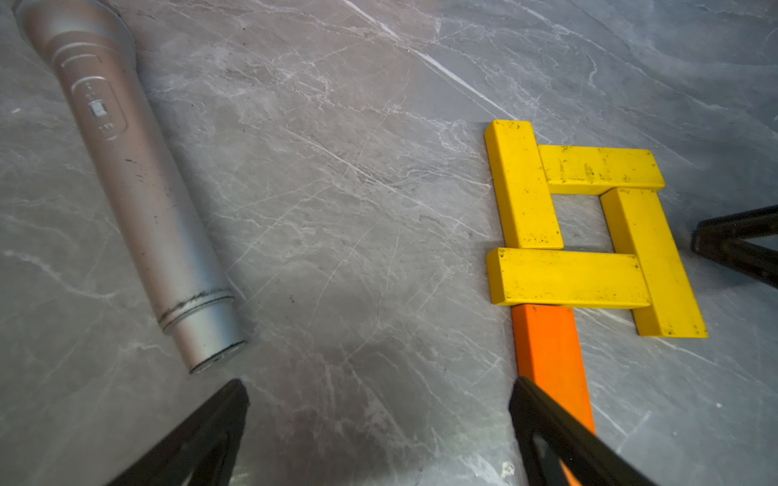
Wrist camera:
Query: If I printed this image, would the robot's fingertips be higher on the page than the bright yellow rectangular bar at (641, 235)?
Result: no
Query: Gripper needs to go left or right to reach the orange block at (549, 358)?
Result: right
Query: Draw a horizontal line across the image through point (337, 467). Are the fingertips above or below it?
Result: above
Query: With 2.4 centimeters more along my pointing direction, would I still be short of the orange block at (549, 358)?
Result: yes
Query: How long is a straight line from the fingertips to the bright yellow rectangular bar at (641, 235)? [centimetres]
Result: around 19.3 centimeters
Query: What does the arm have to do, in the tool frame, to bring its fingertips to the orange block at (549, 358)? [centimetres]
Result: right: 8.9 centimeters, then down: 3.0 centimeters, then forward: 3.9 centimeters
